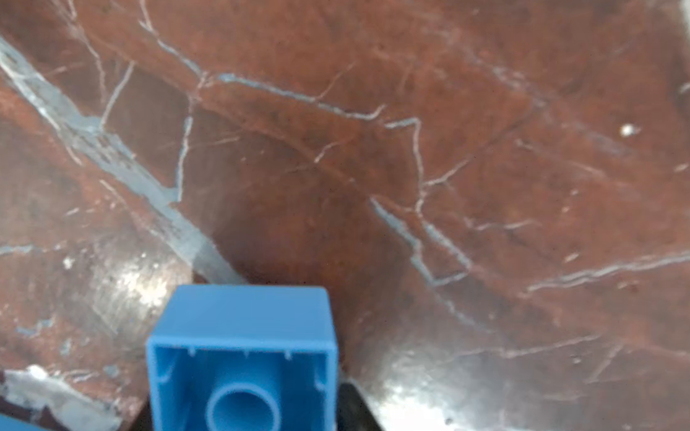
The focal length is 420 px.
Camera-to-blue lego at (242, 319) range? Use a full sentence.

The depth of the blue lego at (242, 319) is 71 mm.

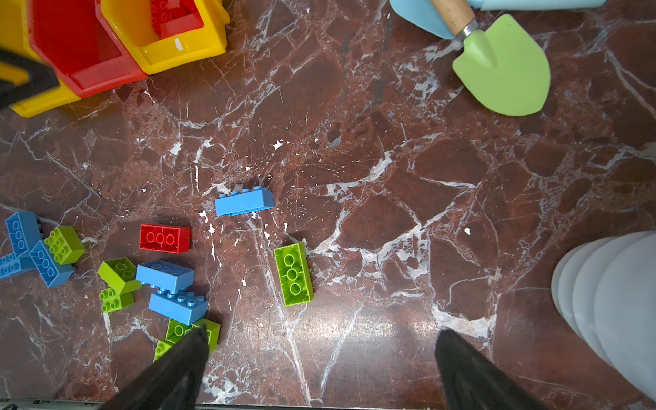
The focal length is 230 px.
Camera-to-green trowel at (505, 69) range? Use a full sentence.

The depth of the green trowel at (505, 69) is 256 mm.

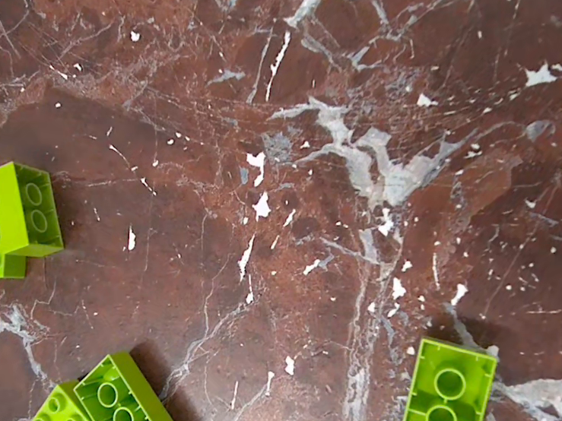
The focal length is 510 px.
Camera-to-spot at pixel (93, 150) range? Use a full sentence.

The depth of the spot at pixel (93, 150) is 318 mm.

